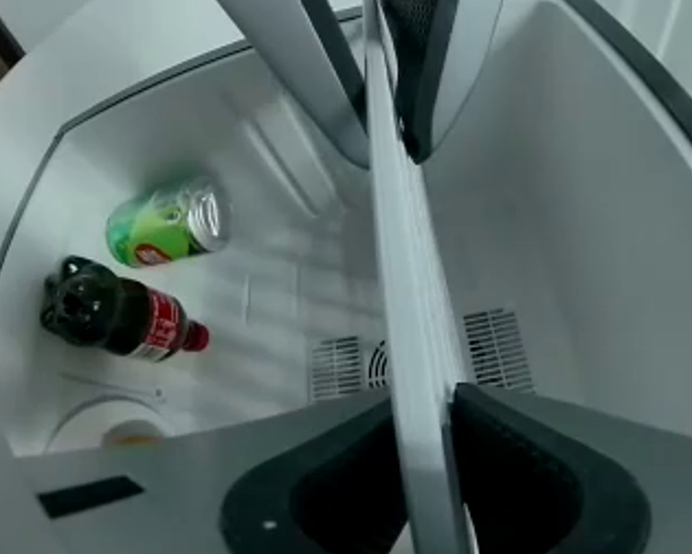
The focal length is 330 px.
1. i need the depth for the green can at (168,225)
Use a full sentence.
Seen from the camera, the green can at (168,225) lies at a depth of 11.0 in.
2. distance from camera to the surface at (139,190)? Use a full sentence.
The distance from the camera to the surface at (139,190) is 12.5 in.
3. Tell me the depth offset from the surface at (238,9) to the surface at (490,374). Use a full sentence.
Measured from the camera, the surface at (490,374) sits behind the surface at (238,9) by 8.0 in.
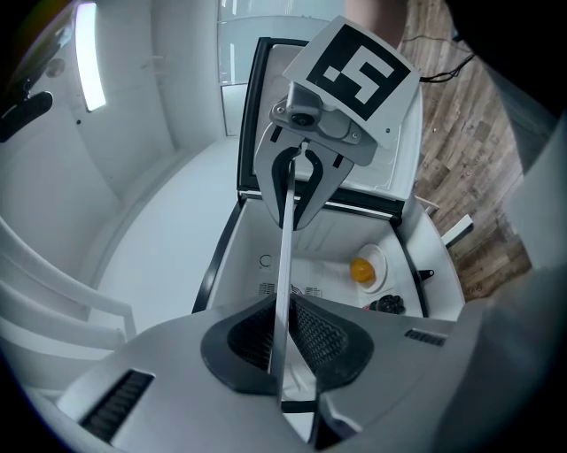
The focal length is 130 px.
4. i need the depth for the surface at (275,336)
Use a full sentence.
Seen from the camera, the surface at (275,336) lies at a depth of 3.0 in.
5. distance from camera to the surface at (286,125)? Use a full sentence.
The distance from the camera to the surface at (286,125) is 4.2 in.
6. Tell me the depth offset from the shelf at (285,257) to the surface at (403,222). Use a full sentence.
Measured from the camera, the surface at (403,222) sits behind the shelf at (285,257) by 7.8 in.
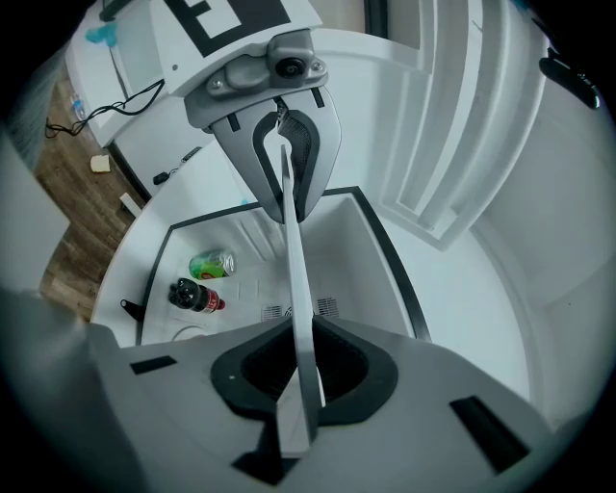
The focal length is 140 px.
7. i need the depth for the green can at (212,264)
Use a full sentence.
Seen from the camera, the green can at (212,264) lies at a depth of 11.4 in.
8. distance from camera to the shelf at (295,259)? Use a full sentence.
The distance from the camera to the shelf at (295,259) is 3.9 in.
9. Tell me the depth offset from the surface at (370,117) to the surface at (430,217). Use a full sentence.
Measured from the camera, the surface at (430,217) sits behind the surface at (370,117) by 11.8 in.
